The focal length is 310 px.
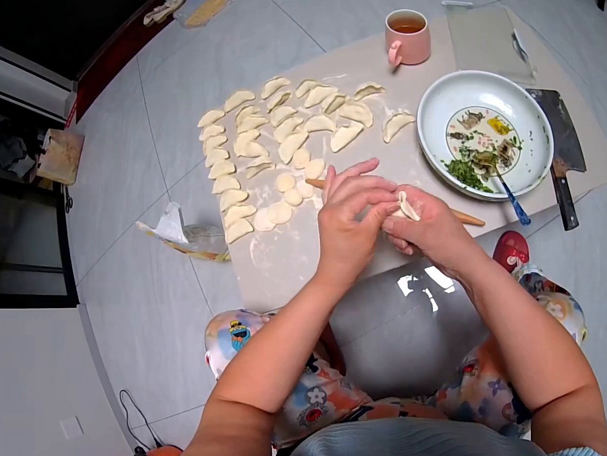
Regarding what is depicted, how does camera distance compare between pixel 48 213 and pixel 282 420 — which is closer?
pixel 282 420

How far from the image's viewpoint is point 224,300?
998 millimetres

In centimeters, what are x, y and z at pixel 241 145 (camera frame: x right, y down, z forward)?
(-12.9, -17.4, 61.9)

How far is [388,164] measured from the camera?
531 millimetres

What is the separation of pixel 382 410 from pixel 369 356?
0.41m

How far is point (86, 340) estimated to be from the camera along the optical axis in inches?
46.22

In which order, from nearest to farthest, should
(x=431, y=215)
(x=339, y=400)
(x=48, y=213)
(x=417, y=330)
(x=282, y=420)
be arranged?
(x=431, y=215) < (x=282, y=420) < (x=339, y=400) < (x=417, y=330) < (x=48, y=213)

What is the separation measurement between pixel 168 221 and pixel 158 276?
460 mm

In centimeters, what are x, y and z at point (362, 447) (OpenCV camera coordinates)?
(6.1, 22.9, 25.9)

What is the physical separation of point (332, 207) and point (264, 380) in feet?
0.69

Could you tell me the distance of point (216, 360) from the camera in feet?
1.29

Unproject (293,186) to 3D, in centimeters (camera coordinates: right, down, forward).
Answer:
(-1.9, -7.7, 57.0)

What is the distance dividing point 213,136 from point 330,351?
1.948 ft

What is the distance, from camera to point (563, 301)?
0.29 metres

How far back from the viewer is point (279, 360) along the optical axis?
324 mm

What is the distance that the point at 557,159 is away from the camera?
41.1 cm

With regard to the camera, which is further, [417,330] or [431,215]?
[417,330]

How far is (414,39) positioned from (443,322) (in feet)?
2.33

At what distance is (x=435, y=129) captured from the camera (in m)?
0.48

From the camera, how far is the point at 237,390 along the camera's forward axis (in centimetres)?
32.4

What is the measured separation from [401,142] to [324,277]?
1.050 feet

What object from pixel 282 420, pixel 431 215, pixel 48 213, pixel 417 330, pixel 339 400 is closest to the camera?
pixel 431 215
